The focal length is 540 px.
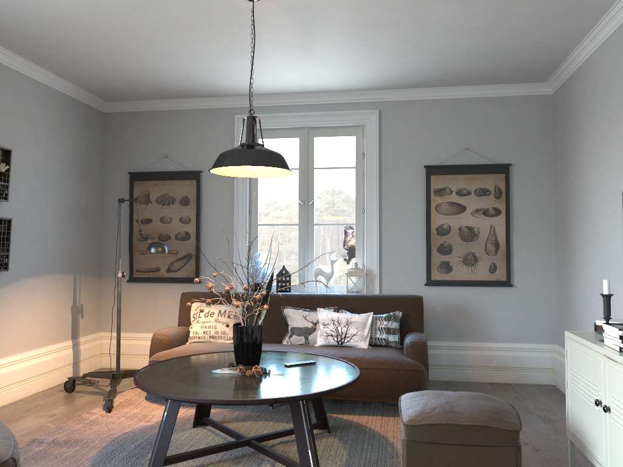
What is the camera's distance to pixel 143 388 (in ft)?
9.06

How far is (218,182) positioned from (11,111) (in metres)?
1.90

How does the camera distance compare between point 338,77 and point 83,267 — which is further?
point 83,267

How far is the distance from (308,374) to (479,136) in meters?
3.07

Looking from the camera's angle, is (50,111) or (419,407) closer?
(419,407)

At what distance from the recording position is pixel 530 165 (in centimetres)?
499

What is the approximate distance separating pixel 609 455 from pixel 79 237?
4656 millimetres

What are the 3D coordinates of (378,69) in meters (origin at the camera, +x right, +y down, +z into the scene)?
(0.56, -1.36, 4.57)

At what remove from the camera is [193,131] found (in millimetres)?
5517

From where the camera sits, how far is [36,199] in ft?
15.1

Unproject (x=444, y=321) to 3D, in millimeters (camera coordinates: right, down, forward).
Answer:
(1245, 862, 5051)

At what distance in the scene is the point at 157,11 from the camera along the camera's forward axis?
3.48 metres

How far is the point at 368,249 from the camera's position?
518 cm

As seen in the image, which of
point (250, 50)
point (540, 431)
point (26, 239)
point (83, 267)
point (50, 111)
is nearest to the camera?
point (540, 431)

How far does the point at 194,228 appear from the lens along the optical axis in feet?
17.8

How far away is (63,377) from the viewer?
490 centimetres

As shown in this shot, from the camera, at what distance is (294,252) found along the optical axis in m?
5.35

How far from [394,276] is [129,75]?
3.02 metres

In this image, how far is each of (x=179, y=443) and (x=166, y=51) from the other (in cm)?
285

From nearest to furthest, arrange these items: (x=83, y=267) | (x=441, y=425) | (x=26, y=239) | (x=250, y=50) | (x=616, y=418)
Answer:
(x=616, y=418), (x=441, y=425), (x=250, y=50), (x=26, y=239), (x=83, y=267)

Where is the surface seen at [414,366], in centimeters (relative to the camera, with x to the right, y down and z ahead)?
(73, 97, 384)

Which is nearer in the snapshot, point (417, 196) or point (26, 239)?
point (26, 239)

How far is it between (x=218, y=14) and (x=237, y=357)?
2.20 m
